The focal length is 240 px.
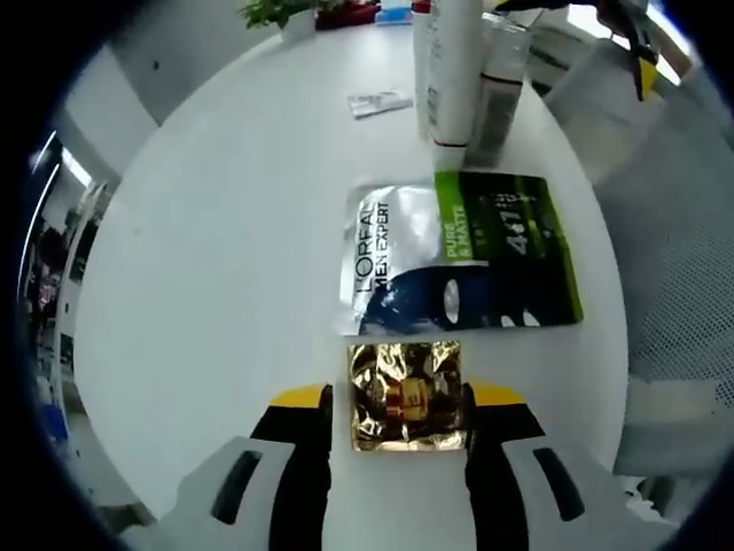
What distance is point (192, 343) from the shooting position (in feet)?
0.47

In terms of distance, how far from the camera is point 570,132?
0.18m

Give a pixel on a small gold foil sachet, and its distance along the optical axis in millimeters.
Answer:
(408,396), 121 millimeters

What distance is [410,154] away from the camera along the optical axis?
0.18 m

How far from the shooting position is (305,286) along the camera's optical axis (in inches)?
5.88

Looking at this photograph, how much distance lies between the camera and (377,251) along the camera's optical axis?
0.491 feet

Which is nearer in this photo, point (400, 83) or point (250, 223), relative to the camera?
point (250, 223)

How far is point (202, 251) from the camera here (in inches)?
6.78

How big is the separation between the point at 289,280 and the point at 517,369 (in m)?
0.15

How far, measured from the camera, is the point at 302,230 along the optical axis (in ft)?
0.54

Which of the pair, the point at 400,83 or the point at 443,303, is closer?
the point at 443,303

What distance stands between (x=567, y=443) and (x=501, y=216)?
0.524 feet

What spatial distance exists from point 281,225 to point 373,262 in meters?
0.08

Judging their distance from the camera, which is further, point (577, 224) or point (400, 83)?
point (400, 83)

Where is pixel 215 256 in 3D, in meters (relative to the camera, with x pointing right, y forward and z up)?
(-0.150, 0.168, 0.023)

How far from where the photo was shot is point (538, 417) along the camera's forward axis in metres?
0.11

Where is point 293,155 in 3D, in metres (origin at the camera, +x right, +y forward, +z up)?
(-0.093, 0.197, 0.122)

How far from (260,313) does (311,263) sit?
0.161 feet
